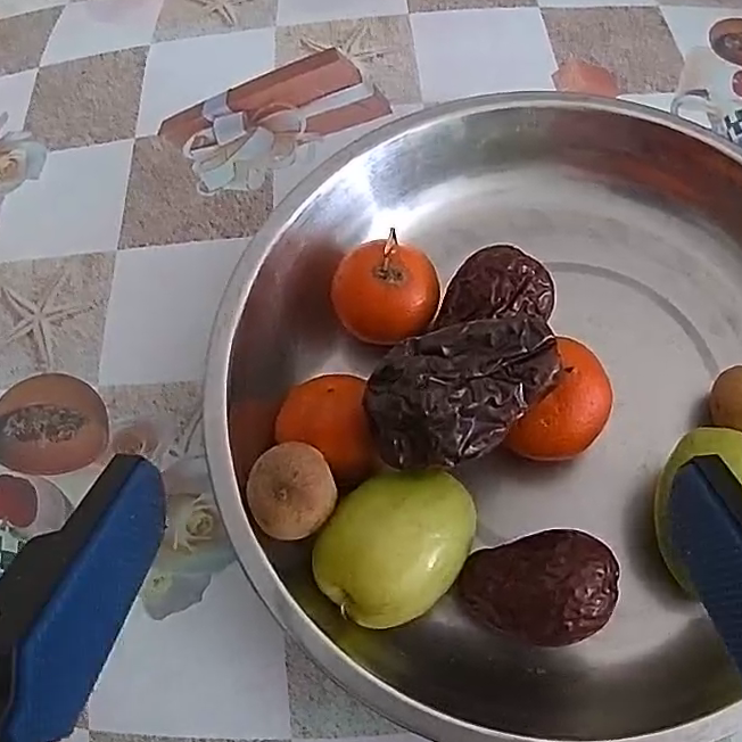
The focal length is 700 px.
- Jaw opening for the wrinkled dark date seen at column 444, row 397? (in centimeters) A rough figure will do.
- 3 cm
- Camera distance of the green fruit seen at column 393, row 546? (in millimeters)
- 167 mm
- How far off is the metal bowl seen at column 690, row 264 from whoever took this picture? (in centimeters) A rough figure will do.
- 25 cm
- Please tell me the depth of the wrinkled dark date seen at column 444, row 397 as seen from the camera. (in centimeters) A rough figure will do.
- 17 cm
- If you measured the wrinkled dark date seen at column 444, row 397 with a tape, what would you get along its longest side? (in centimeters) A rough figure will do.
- 5 cm
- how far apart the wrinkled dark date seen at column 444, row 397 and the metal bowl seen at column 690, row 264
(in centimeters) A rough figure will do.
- 13 cm
